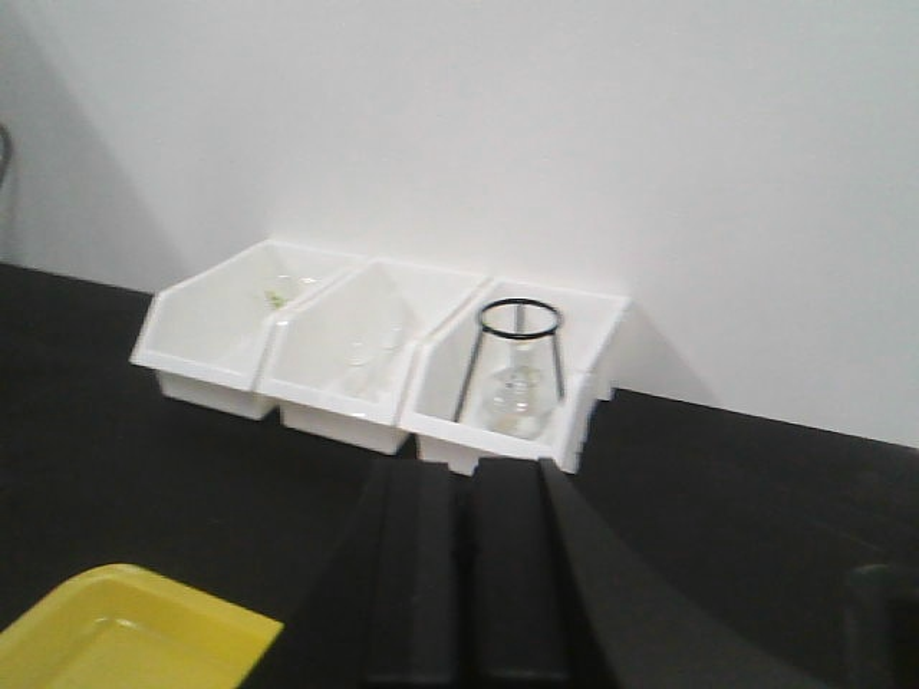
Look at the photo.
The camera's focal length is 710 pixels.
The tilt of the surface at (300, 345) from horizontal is 86°.
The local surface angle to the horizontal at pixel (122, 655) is 1°.
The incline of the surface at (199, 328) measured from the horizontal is 88°.
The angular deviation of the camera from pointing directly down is 61°.
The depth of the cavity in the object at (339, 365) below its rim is 10 cm.
